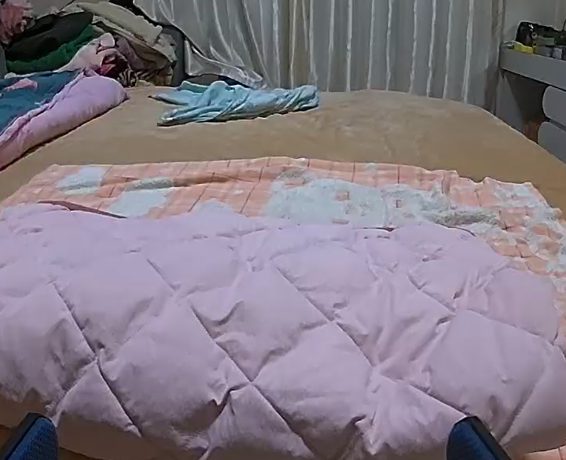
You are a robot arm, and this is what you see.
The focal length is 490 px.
Would the surface at column 516, row 122 be farther from the viewpoint than the surface at column 392, row 139? Return a boolean.
True
Give me the depth of the surface at column 283, row 14.
2.72 meters
From where this photo was taken, how far away is the surface at column 299, row 80?
2.90 meters
What distance is the surface at column 369, row 72 from the camera at?
2.86 meters
Taking the surface at column 562, row 348 as the closer one, how much farther is the surface at column 514, row 71?
2.32 meters
